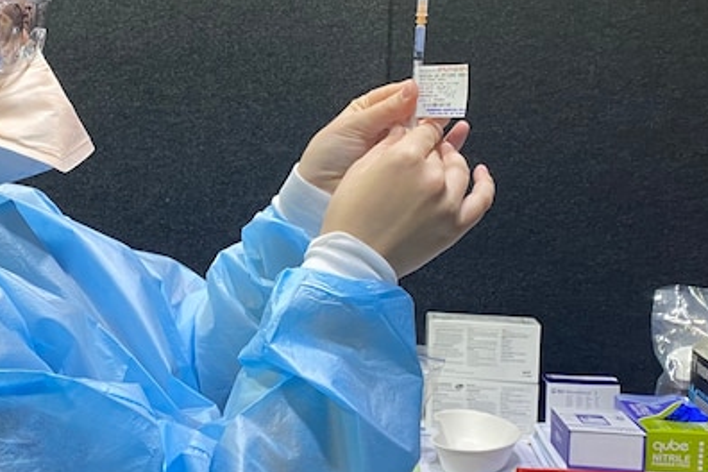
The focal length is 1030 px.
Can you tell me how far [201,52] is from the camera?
1857mm

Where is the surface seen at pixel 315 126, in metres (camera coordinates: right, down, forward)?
(-0.07, -0.20, 1.87)

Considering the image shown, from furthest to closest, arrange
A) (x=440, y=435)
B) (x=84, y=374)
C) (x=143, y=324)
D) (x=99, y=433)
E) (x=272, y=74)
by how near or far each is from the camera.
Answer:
(x=272, y=74), (x=440, y=435), (x=143, y=324), (x=84, y=374), (x=99, y=433)

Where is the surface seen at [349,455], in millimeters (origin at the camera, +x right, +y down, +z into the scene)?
(-4, 163, 772)

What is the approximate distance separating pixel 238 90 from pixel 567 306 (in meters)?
0.71

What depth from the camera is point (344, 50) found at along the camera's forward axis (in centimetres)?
186

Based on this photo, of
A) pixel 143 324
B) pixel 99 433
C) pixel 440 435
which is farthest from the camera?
pixel 440 435

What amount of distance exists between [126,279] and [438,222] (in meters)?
0.35

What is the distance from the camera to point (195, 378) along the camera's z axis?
1140 millimetres

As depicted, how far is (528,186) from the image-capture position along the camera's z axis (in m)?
1.87

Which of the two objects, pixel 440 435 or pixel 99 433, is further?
pixel 440 435

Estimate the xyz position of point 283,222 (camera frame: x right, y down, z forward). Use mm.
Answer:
(-77, -15, 1113)

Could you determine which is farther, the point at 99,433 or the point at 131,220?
the point at 131,220

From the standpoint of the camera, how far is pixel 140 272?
1110 millimetres

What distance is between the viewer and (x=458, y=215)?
3.00ft

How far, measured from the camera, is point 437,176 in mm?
882

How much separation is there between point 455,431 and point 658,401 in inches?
13.4

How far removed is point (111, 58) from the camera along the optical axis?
1.85 meters

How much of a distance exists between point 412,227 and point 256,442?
23 cm

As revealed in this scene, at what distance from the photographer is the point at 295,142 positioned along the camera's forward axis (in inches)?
73.9

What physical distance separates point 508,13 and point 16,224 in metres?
1.12

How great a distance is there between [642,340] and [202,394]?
103 cm

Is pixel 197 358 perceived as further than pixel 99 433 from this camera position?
Yes
